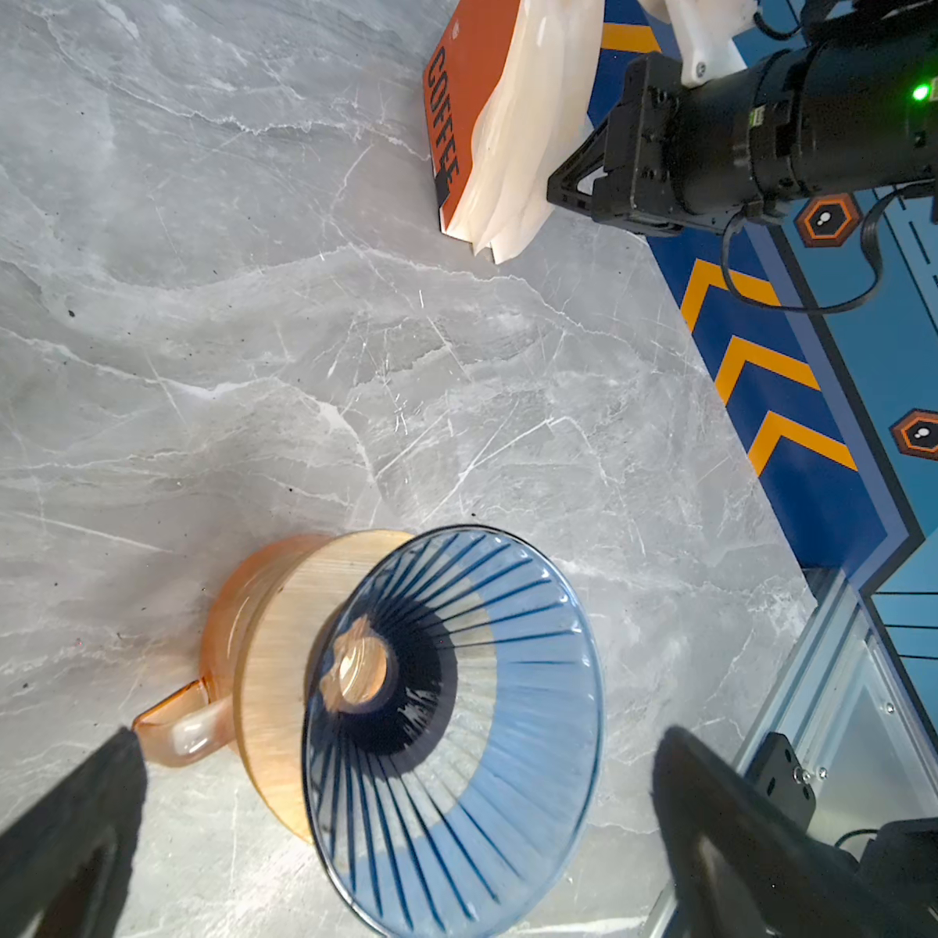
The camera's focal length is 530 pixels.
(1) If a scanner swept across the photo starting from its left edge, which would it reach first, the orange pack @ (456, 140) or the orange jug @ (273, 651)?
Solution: the orange jug
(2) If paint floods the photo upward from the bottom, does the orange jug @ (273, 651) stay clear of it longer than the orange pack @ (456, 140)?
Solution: no
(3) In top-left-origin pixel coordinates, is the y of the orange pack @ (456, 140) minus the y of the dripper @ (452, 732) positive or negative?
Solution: negative
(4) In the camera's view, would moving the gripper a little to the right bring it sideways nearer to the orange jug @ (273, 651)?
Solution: no
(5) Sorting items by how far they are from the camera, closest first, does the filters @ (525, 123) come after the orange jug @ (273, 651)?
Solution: yes
